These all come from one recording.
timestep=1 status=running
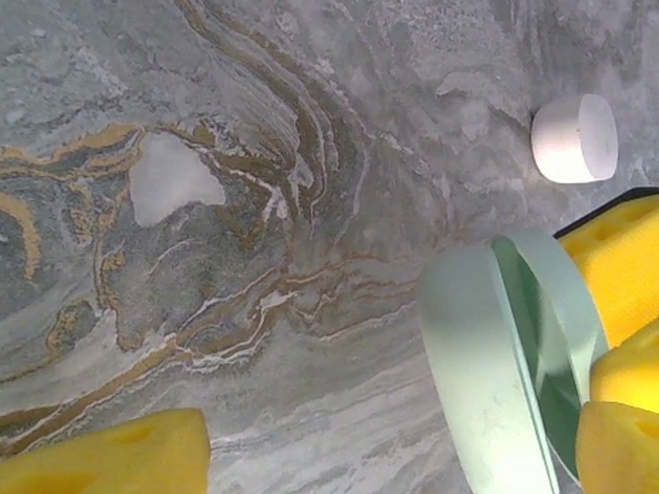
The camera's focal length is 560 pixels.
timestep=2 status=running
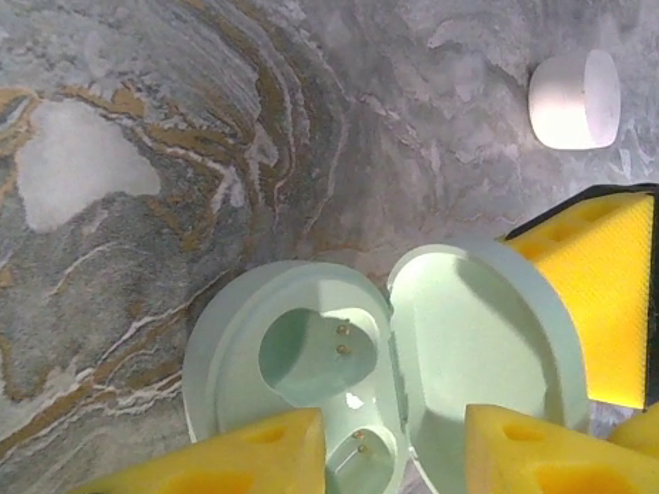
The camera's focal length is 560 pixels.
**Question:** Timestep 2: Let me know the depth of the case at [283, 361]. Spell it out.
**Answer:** one hundred three millimetres

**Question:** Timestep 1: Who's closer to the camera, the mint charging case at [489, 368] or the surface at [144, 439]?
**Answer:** the surface at [144, 439]

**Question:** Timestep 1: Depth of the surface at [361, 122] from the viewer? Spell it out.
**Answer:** one hundred sixty millimetres

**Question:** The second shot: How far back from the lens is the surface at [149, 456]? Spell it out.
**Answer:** ninety-seven millimetres

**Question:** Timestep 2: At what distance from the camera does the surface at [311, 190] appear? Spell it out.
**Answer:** one hundred twenty-five millimetres

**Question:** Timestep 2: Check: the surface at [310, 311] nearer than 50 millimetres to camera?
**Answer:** no

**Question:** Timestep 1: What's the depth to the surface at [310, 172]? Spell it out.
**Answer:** one hundred forty-five millimetres

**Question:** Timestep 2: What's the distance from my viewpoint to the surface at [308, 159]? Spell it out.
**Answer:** one hundred twenty-four millimetres

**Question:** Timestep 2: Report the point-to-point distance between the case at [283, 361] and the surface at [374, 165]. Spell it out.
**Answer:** sixty millimetres

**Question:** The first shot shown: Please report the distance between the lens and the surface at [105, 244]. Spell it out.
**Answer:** one hundred six millimetres

